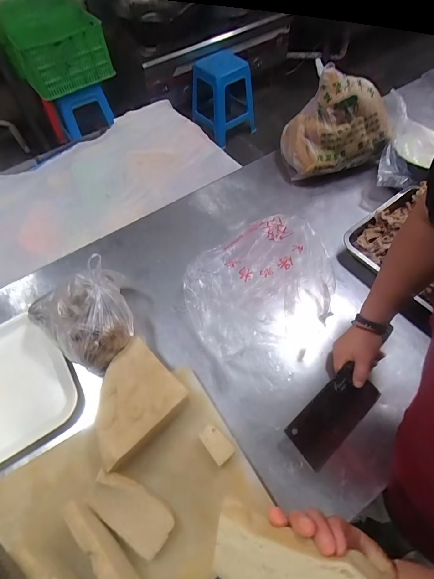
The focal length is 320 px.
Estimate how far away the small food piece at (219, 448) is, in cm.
56.2
